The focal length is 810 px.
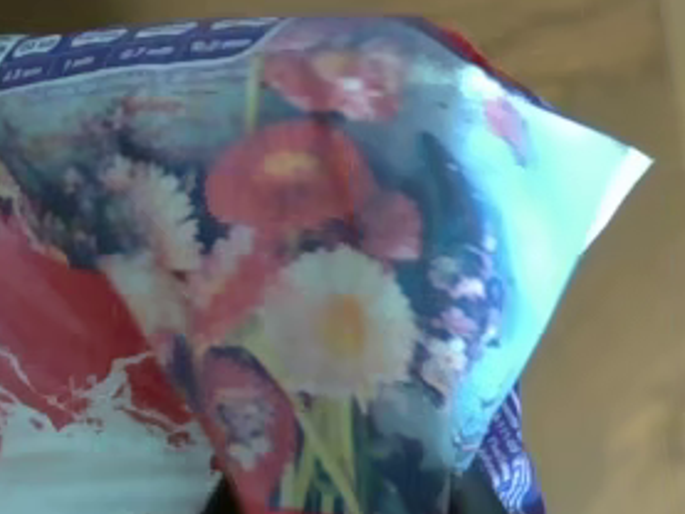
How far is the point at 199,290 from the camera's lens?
7.7 cm

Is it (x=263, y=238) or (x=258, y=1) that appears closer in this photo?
(x=263, y=238)

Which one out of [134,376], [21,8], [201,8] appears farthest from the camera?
[201,8]

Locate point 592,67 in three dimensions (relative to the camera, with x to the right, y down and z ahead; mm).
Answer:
(132, -101, 422)

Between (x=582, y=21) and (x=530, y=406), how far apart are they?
202mm

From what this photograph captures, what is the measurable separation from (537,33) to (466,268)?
0.334 m

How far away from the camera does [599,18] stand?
0.430 m

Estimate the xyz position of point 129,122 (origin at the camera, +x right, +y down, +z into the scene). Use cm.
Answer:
(-2.2, -1.4, 8.1)

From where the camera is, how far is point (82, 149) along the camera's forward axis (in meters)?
0.085

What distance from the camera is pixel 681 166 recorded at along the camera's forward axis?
1.615ft

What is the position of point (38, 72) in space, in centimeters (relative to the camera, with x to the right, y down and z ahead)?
(-3.5, -2.1, 9.1)

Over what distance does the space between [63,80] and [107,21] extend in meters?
0.119

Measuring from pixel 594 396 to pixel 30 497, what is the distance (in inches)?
13.82

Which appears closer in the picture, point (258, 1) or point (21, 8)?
point (21, 8)

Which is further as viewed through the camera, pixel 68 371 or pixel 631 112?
pixel 631 112

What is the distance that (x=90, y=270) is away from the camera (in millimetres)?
91

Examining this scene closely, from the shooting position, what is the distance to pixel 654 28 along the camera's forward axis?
1.598ft

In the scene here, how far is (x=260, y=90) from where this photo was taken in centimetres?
7.5

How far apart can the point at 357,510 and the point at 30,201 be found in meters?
0.051

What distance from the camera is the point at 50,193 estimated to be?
8.9 cm

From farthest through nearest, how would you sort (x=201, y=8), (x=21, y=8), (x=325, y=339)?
(x=201, y=8)
(x=21, y=8)
(x=325, y=339)

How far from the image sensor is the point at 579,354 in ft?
1.304

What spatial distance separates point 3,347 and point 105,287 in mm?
20
